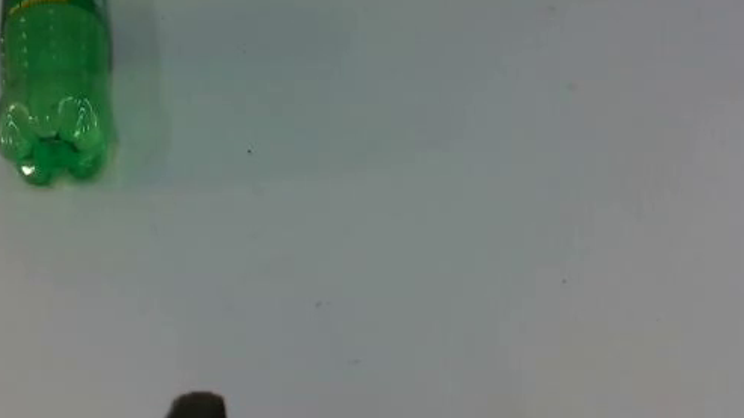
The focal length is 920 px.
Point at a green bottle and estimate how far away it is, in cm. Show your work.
Location: (53, 119)
Opposite edges: (0, 35), (108, 42)
Span in the image = sqrt((108 - 0)**2 + (42 - 35)**2) = 108 px
Physical span ~ 6.1 cm
Depth = focal length * physical span / span in the image = 920 * 6.1 / 108 = 52.0 cm
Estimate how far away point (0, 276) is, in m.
0.477
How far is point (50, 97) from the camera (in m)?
0.494
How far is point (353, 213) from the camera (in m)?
0.495
